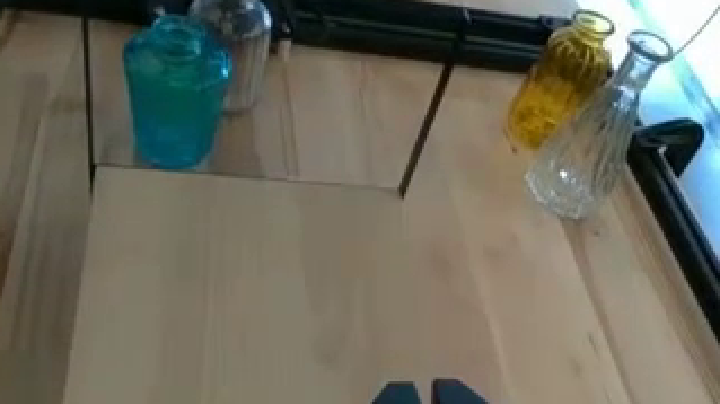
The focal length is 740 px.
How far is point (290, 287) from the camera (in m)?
0.43
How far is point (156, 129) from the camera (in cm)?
50.5
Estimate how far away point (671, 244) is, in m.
0.61
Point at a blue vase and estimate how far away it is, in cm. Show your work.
Pixel: (177, 62)
Opposite edges: (129, 92), (224, 92)
Size in the image = 224 - 129 = 95 px
Physical size: about 6.2 cm
Distance = focal length * physical size / size in the image = 740 * 6.2 / 95 = 48.3 cm
